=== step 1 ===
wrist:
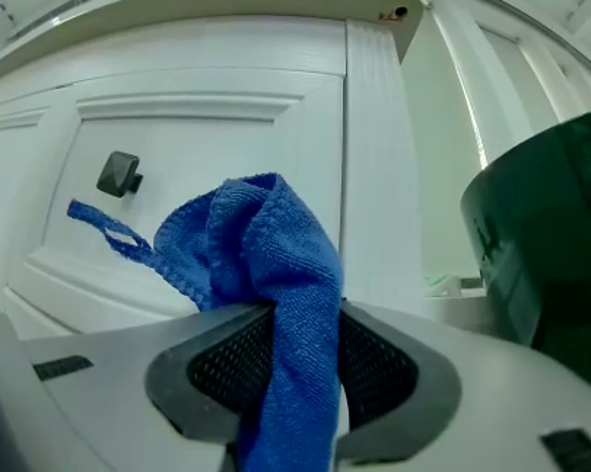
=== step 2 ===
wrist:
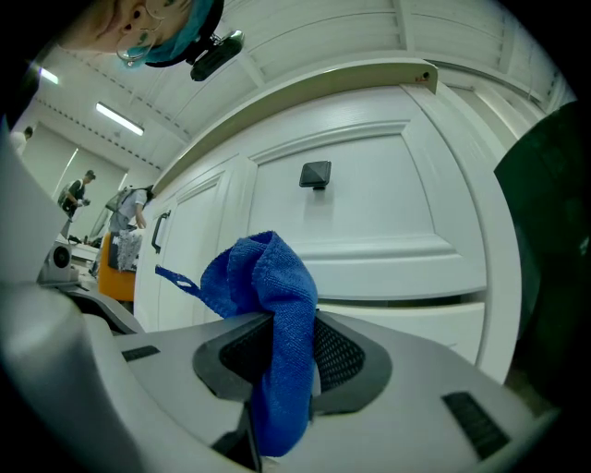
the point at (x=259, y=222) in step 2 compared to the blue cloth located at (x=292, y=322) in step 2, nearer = the blue cloth located at (x=292, y=322) in step 2
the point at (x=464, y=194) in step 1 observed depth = 40.8 cm
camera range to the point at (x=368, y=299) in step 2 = 9.5 cm
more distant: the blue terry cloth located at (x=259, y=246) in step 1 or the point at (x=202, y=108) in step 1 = the point at (x=202, y=108) in step 1
